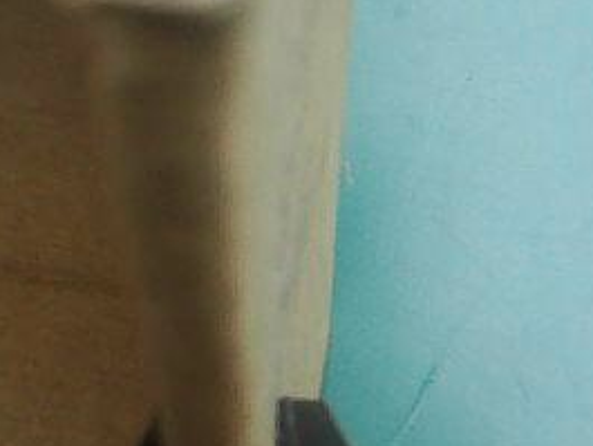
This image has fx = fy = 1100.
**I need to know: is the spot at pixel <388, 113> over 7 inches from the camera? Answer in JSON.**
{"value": true}

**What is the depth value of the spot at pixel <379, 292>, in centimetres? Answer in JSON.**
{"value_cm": 23.5}

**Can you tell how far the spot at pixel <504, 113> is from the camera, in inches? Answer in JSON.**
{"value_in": 9.4}

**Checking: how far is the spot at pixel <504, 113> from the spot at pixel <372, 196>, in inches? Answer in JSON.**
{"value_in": 1.3}

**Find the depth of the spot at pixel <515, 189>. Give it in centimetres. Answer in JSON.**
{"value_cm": 23.6}

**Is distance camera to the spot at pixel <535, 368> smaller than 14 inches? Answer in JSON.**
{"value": true}

